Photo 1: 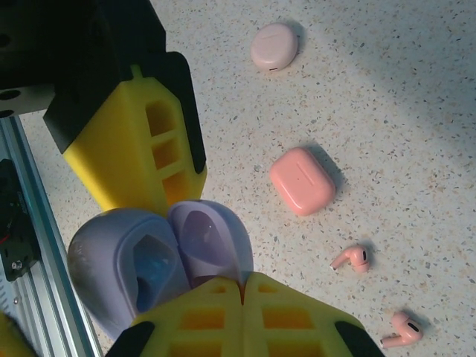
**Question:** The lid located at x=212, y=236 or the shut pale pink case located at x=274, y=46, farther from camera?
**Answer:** The shut pale pink case

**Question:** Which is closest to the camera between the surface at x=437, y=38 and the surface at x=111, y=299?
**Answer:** The surface at x=111, y=299

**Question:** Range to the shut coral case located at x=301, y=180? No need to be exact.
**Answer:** About 25 cm

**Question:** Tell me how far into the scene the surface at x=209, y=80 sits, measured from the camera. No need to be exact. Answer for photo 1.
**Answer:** About 34 cm

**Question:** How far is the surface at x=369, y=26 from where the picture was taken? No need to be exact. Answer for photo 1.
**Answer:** About 27 cm

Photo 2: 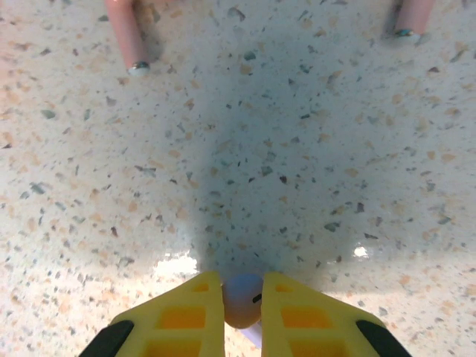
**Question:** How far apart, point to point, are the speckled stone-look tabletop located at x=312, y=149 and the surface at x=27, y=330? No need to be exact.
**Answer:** About 13 cm

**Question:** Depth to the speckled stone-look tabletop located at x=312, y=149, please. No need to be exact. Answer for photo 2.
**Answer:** About 8 cm

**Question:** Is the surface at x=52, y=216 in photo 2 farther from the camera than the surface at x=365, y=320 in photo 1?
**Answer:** No

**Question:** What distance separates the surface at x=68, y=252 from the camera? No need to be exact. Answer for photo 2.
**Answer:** About 10 cm

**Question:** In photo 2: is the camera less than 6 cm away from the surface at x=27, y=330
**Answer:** No

